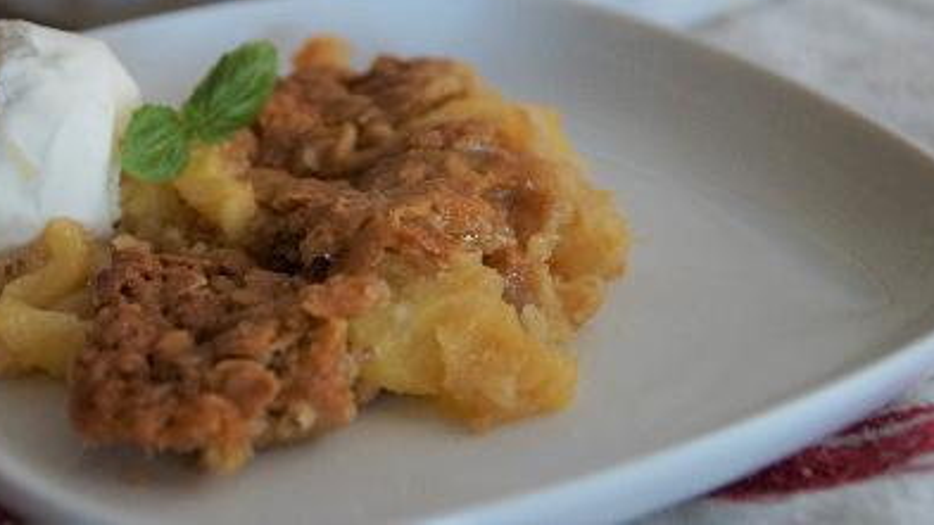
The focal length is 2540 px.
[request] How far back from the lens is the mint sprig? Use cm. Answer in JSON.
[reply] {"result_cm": 44.7}
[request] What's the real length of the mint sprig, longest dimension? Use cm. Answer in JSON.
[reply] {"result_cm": 3.4}
